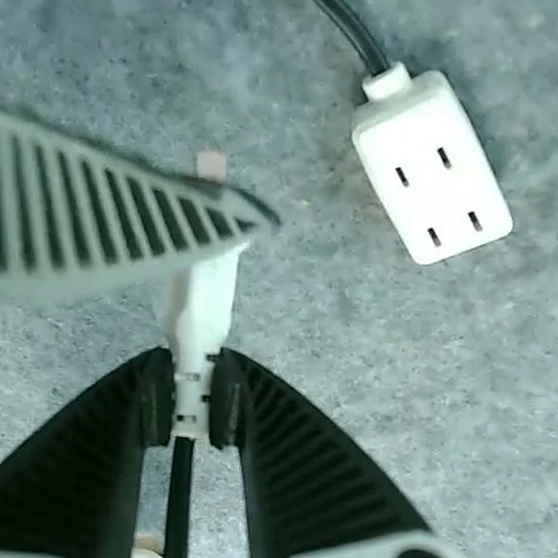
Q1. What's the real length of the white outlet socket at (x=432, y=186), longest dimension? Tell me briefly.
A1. around 2.2 inches

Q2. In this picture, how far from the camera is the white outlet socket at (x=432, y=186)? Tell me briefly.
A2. Looks like 6.7 inches.

